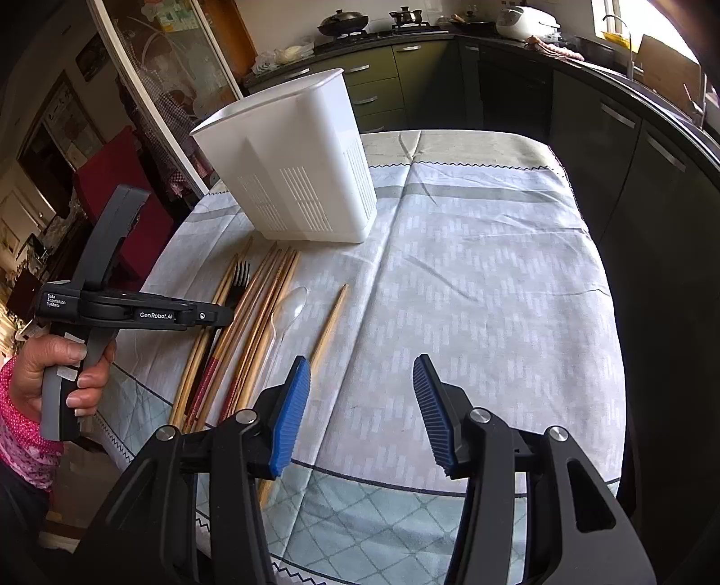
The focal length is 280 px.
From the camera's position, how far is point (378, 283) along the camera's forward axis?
9.37 inches

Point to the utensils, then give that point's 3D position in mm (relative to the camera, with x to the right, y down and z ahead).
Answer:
[274, 290], at (-81, -6, 263)

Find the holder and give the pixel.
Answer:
[297,171]

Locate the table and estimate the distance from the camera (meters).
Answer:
[495, 270], 0.214 meters

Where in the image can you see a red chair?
(112,163)

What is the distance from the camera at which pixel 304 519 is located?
14.5 centimetres

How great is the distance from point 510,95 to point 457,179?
3.494ft

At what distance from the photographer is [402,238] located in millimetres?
259

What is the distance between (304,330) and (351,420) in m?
0.09

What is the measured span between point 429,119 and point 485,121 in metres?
0.42

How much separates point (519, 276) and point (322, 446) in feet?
0.67

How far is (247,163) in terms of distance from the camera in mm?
208

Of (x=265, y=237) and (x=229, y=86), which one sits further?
(x=229, y=86)

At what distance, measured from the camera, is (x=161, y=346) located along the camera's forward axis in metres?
0.27

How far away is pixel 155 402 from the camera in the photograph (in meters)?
0.23

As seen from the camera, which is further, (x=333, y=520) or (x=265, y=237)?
(x=265, y=237)

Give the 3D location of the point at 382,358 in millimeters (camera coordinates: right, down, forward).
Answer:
(18, 45, 200)

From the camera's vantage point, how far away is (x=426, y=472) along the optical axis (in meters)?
0.15

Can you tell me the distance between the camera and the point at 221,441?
6.2 centimetres

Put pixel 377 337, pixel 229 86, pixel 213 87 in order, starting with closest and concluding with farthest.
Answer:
1. pixel 377 337
2. pixel 213 87
3. pixel 229 86

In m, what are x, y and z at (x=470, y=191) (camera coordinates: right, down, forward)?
(0.124, -0.116, 0.274)
